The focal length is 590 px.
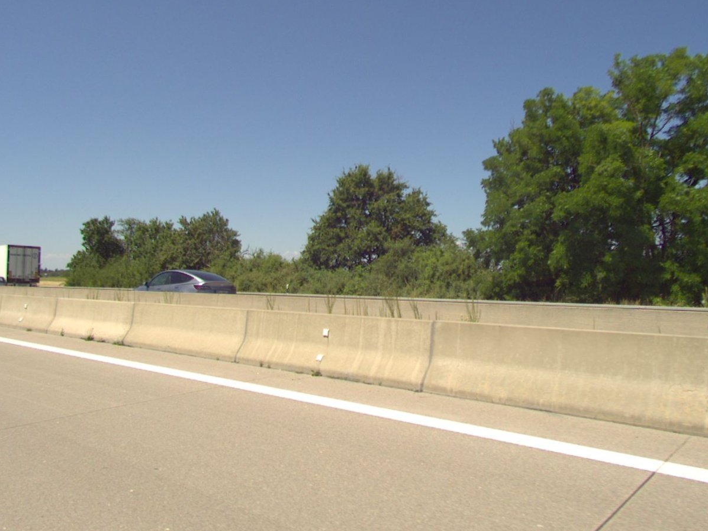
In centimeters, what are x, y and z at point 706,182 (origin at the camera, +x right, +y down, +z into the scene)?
(1556, -357, 2673)

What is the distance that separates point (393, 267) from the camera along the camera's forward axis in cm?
4001

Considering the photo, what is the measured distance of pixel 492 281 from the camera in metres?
33.9

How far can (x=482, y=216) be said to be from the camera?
3342 centimetres

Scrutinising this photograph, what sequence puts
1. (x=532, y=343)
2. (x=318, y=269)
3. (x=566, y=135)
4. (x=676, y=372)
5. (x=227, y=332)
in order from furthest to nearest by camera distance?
(x=318, y=269) > (x=566, y=135) > (x=227, y=332) > (x=532, y=343) > (x=676, y=372)

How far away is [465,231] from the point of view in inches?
1282

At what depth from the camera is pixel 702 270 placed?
89.2ft

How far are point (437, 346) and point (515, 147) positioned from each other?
90.0 feet

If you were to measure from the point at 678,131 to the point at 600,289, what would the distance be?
26.3ft

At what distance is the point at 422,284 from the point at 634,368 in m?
31.6

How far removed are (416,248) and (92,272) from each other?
39623 mm

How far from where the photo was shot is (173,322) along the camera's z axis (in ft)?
35.2

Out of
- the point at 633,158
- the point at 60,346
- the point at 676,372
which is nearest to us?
the point at 676,372

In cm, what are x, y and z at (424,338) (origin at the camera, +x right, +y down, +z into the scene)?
(87, 87, 729)

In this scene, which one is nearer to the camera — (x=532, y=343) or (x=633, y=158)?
(x=532, y=343)

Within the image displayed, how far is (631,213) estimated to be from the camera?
27262 mm

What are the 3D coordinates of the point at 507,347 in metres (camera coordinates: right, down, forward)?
(1.69, 0.89, 6.61)

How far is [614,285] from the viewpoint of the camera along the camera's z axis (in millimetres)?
29478

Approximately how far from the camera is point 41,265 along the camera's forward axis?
47.4 metres

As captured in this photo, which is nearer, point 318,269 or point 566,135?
point 566,135

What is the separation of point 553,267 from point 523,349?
90.2 feet

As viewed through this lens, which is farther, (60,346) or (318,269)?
(318,269)

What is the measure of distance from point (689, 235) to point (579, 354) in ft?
90.2
